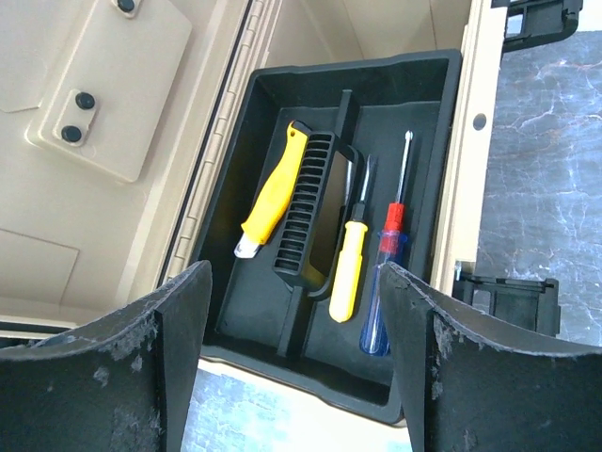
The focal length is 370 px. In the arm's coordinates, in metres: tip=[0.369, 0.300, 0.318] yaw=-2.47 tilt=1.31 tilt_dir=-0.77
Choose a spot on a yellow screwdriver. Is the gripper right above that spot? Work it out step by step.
Yellow screwdriver: pixel (350, 267)
Going straight down, the gripper lands at: (411, 339)
Gap right in the picture: about -0.020 m
Gap up in the picture: about 0.044 m
Picture right, in the arm's axes = (cos(yaw), sin(yaw)) = (cos(-2.47), sin(-2.47)) = (-0.783, -0.622)
Picture up, in the arm's axes = (-sin(yaw), cos(yaw)) = (0.622, -0.783)
Move = gap right * picture right + gap up * picture up = -0.020 * (-0.783, -0.622) + 0.044 * (0.622, -0.783) = (0.043, -0.022) m
Goal = tip + move = (0.369, 0.300) + (0.043, -0.022) = (0.412, 0.278) m
Length of the move = sqrt(0.043^2 + (-0.022)^2) = 0.048 m
Lined up (within 0.02 m)? 0.048 >= 0.02, so no
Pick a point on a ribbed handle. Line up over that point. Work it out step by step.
Ribbed handle: pixel (310, 207)
Going straight down, the gripper lands at: (411, 339)
Gap right in the picture: about -0.040 m
Gap up in the picture: about 0.088 m
Picture right, in the arm's axes = (cos(yaw), sin(yaw)) = (cos(-2.47), sin(-2.47)) = (-0.783, -0.622)
Picture up, in the arm's axes = (-sin(yaw), cos(yaw)) = (0.622, -0.783)
Move = gap right * picture right + gap up * picture up = -0.040 * (-0.783, -0.622) + 0.088 * (0.622, -0.783) = (0.086, -0.044) m
Goal = tip + move = (0.369, 0.300) + (0.086, -0.044) = (0.455, 0.256) m
Length of the move = sqrt(0.086^2 + (-0.044)^2) = 0.097 m
Already lined up (within 0.02 m)? 0.097 >= 0.02, so no
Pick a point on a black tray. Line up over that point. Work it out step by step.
Black tray: pixel (241, 301)
Going straight down, the gripper lands at: (411, 339)
Gap right in the picture: about -0.134 m
Gap up in the picture: about 0.030 m
Picture right, in the arm's axes = (cos(yaw), sin(yaw)) = (cos(-2.47), sin(-2.47)) = (-0.783, -0.622)
Picture up, in the arm's axes = (-sin(yaw), cos(yaw)) = (0.622, -0.783)
Move = gap right * picture right + gap up * picture up = -0.134 * (-0.783, -0.622) + 0.030 * (0.622, -0.783) = (0.124, 0.060) m
Goal = tip + move = (0.369, 0.300) + (0.124, 0.060) = (0.493, 0.360) m
Length of the move = sqrt(0.124^2 + 0.060^2) = 0.138 m
Already lined up (within 0.02 m)? 0.138 >= 0.02, so no
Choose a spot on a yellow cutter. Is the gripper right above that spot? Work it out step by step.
Yellow cutter: pixel (267, 192)
Going straight down, the gripper lands at: (411, 339)
Gap right in the picture: about -0.096 m
Gap up in the picture: about 0.127 m
Picture right, in the arm's axes = (cos(yaw), sin(yaw)) = (cos(-2.47), sin(-2.47)) = (-0.783, -0.622)
Picture up, in the arm's axes = (-sin(yaw), cos(yaw)) = (0.622, -0.783)
Move = gap right * picture right + gap up * picture up = -0.096 * (-0.783, -0.622) + 0.127 * (0.622, -0.783) = (0.154, -0.040) m
Goal = tip + move = (0.369, 0.300) + (0.154, -0.040) = (0.523, 0.260) m
Length of the move = sqrt(0.154^2 + (-0.040)^2) = 0.159 m
Lined up (within 0.02 m)? 0.159 >= 0.02, so no
